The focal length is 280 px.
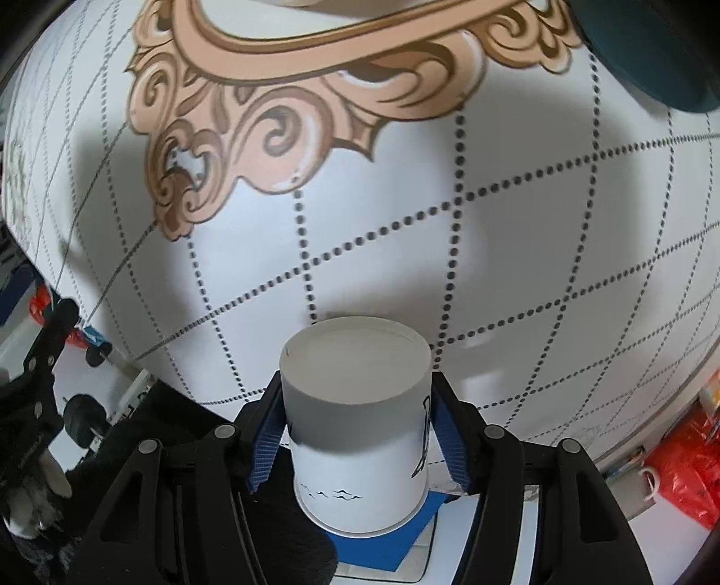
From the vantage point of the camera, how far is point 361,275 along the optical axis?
121mm

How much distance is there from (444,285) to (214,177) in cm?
11.7

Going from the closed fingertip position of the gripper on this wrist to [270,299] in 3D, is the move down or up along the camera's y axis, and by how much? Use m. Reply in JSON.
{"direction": "up", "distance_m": 0.040}

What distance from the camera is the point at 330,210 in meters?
0.108

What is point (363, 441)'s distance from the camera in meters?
0.086

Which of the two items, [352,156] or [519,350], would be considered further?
[519,350]

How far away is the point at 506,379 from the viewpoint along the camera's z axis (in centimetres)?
13.3

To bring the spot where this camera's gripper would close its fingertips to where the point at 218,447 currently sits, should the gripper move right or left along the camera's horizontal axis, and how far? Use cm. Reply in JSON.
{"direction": "left", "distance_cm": 4.3}

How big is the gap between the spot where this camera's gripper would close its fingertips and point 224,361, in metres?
0.102

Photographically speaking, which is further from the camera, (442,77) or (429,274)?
(429,274)

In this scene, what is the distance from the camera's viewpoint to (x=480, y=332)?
0.397 feet

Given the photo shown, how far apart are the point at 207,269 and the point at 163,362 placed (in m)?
0.124

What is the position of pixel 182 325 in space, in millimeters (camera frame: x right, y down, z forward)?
(-120, 13, 163)

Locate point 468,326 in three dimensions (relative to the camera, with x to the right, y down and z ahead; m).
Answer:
(0.051, 0.010, 0.121)

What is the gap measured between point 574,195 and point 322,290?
0.122m

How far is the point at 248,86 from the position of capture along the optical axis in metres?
0.084

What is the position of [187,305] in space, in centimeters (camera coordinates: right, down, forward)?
(-10.7, 0.0, 15.2)

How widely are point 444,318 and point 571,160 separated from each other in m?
0.093

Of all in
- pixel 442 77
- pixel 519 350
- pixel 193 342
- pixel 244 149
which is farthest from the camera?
pixel 193 342

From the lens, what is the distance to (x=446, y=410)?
0.090m

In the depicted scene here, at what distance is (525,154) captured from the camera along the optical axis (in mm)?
80

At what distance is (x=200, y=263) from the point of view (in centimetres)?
13.5

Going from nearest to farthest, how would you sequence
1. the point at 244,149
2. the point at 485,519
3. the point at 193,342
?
1. the point at 485,519
2. the point at 244,149
3. the point at 193,342

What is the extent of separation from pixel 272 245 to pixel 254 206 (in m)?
0.020

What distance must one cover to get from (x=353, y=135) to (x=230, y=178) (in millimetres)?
59

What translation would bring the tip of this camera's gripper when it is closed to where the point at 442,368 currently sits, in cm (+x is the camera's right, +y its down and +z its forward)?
(4.3, -0.4, 0.7)
